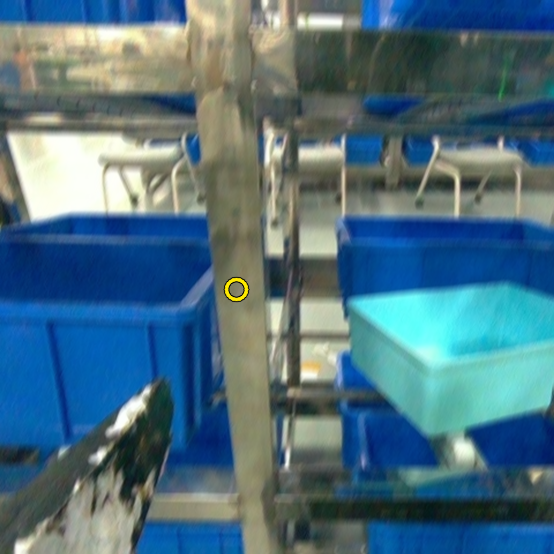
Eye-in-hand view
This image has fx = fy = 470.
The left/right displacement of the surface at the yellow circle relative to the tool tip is 0.073 m left.
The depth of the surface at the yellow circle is 0.350 m.
